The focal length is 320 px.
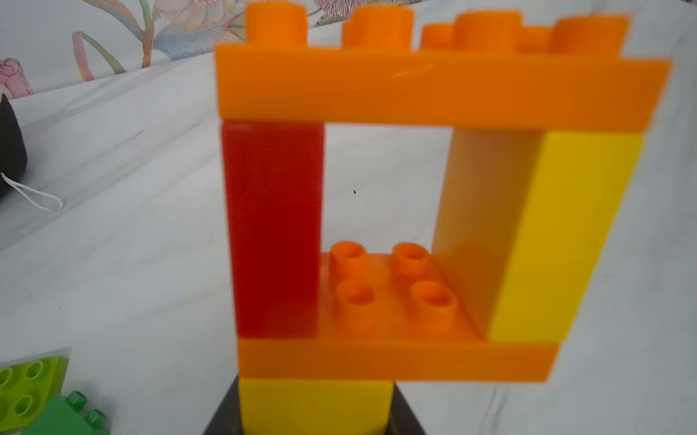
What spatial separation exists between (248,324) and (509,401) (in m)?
0.172

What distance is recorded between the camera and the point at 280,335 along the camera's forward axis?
6.0 centimetres

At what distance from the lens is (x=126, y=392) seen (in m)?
0.166

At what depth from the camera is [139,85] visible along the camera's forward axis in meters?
0.336

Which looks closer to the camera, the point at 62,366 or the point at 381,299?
the point at 381,299

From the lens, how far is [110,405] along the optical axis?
16.2 centimetres

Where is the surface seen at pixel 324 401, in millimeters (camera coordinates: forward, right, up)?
(67, -5, -36)

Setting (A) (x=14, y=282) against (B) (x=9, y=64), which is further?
(B) (x=9, y=64)

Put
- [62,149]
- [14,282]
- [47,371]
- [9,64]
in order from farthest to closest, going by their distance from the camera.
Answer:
[9,64] > [62,149] > [14,282] > [47,371]

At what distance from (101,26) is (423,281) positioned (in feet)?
1.525

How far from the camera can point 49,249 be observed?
0.212m

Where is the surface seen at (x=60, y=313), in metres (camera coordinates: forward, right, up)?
(0.187, -0.186, -0.058)

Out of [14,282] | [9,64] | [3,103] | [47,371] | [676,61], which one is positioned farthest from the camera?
[676,61]

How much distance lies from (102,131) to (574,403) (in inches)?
16.33

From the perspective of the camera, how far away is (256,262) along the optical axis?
0.055m

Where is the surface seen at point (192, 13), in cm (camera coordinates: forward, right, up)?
(37.3, -20.0, 24.4)

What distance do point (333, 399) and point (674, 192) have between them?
12.66 inches

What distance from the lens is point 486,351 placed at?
6.6 centimetres

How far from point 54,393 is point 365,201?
0.220m

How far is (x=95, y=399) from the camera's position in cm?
16.3

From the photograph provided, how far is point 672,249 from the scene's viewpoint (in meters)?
0.237

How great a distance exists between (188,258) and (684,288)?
31.9cm

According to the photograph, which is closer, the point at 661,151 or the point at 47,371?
the point at 47,371
